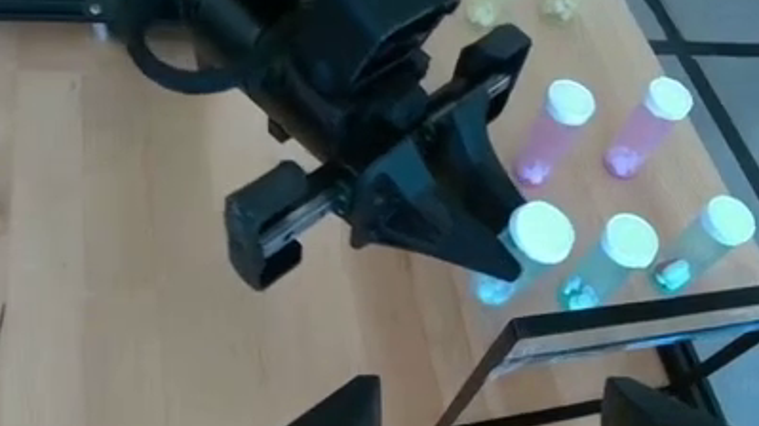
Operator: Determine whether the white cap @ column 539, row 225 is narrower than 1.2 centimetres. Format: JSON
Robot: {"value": false}
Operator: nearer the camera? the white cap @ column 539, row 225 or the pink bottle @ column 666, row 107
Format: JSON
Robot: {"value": "white cap"}
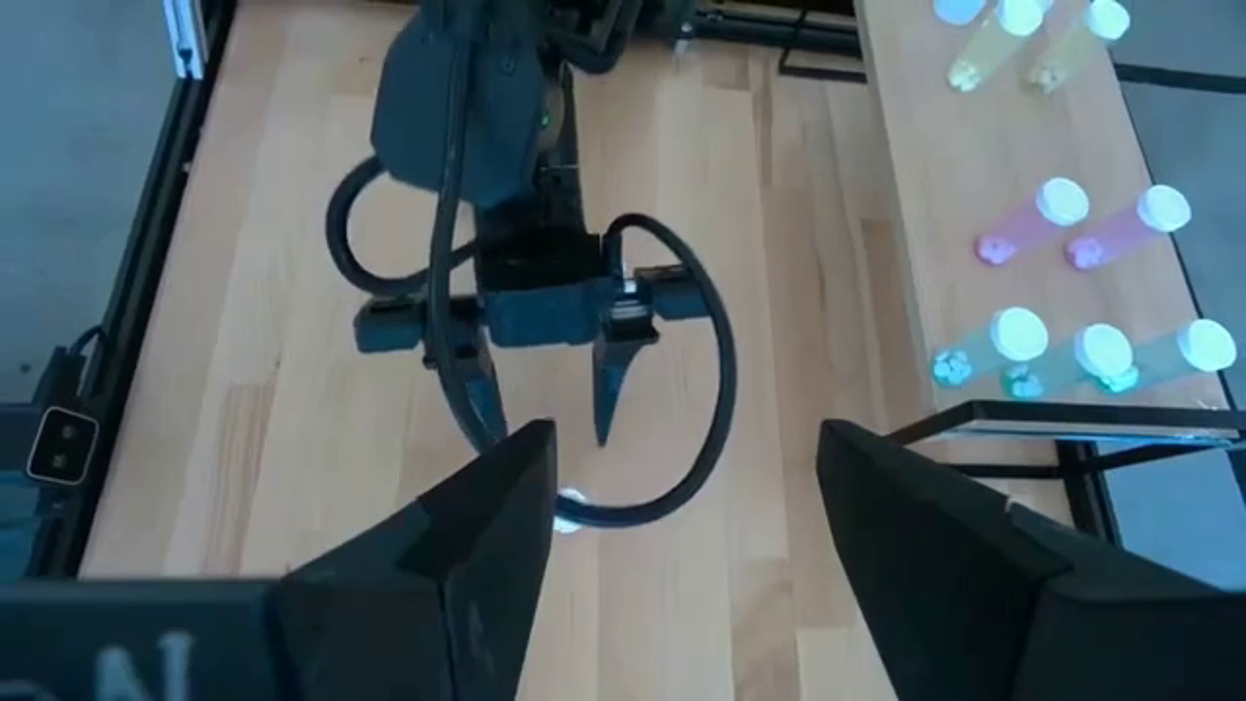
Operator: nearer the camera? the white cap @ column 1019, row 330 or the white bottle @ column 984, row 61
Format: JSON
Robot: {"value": "white cap"}
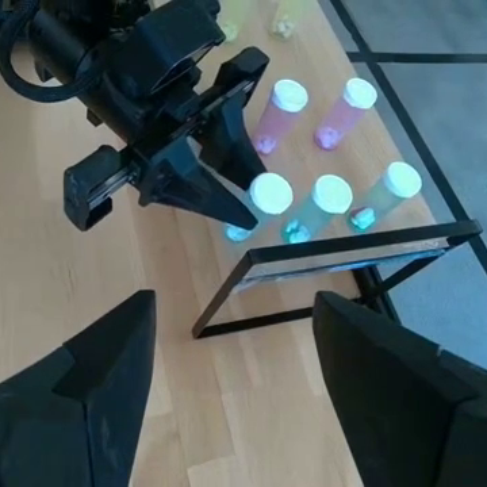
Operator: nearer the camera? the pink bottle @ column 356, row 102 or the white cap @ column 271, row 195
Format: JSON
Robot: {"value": "white cap"}
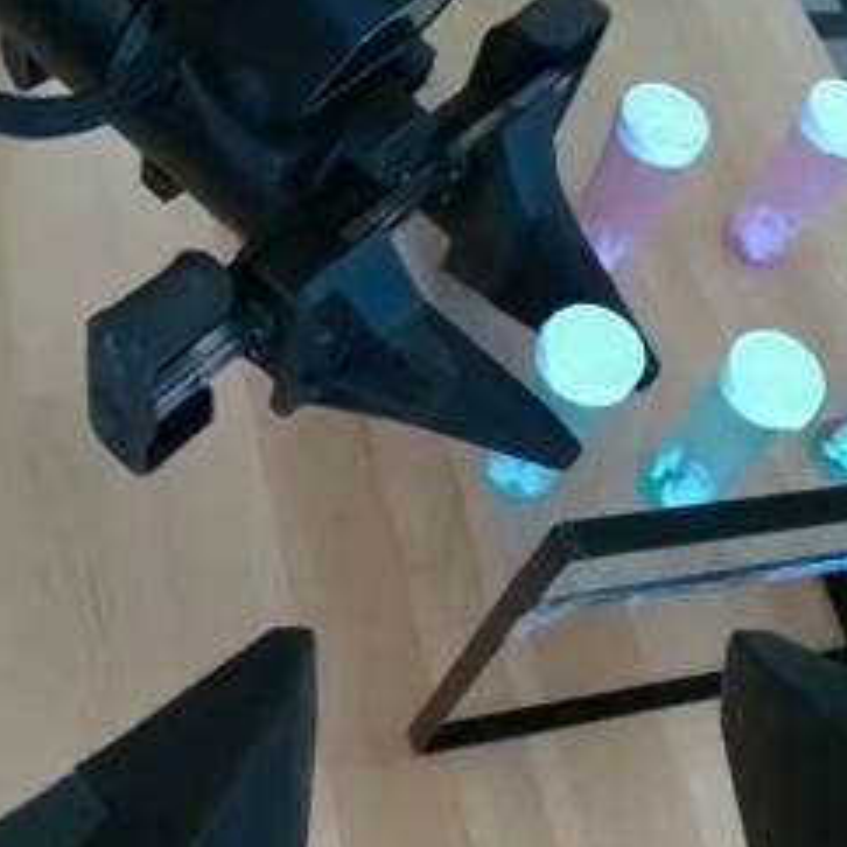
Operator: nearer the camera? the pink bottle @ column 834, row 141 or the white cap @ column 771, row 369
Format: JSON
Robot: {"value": "white cap"}
